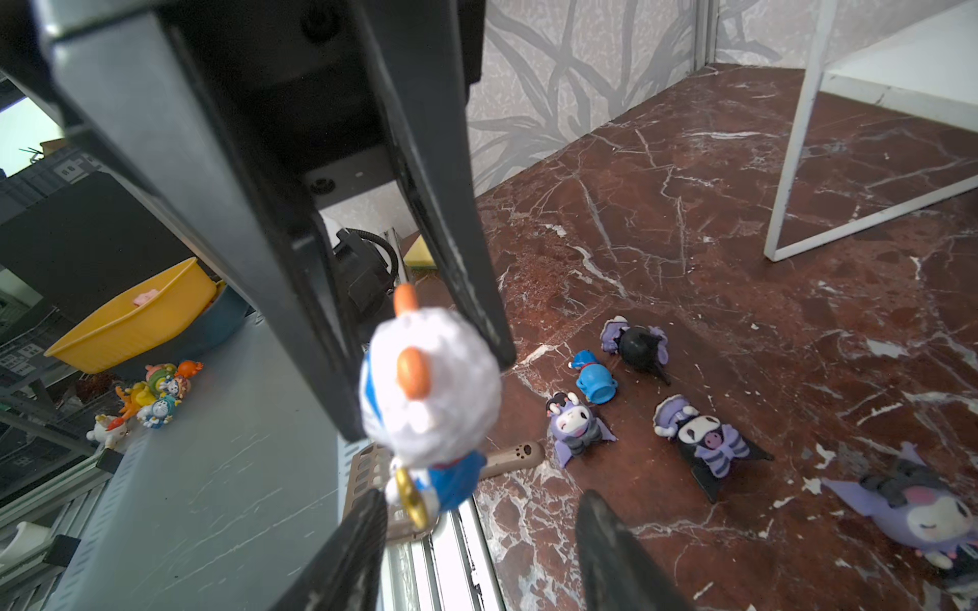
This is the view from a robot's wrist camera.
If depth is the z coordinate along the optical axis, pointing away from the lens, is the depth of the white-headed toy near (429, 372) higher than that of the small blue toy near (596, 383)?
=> No.
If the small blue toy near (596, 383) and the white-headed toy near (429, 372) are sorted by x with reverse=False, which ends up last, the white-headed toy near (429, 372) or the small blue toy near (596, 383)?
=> The small blue toy.
